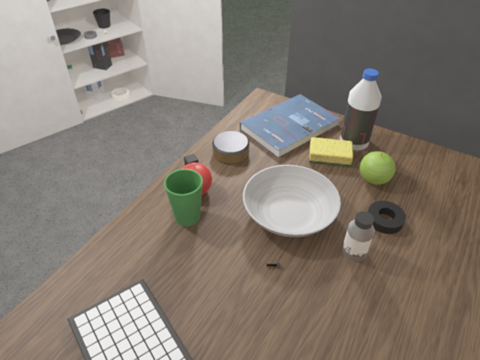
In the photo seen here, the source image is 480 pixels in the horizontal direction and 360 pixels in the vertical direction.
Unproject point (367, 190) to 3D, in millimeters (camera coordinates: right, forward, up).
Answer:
(270, 883, -23)

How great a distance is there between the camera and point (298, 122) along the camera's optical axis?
1.025 meters

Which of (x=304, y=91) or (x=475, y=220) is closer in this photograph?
(x=475, y=220)

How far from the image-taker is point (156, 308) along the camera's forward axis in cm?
66.5

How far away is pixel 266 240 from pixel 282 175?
0.158 m

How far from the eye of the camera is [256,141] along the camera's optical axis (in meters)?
1.004

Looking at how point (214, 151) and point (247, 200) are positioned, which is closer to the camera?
point (247, 200)

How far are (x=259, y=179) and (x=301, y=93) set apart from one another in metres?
0.627

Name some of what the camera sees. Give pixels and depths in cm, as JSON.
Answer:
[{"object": "bowl", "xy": [291, 200], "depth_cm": 85.5}, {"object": "cup", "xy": [187, 202], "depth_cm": 75.2}]

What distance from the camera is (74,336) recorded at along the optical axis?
0.633m

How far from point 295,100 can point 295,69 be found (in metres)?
0.293

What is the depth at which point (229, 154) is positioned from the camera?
91.9 cm

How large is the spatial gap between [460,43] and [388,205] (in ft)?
1.716

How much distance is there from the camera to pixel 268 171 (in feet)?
2.838

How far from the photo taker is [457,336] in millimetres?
649

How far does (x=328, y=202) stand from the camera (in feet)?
2.702

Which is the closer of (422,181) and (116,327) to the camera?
(116,327)

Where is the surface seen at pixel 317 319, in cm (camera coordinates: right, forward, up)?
(12.5, 66.8, -22.5)
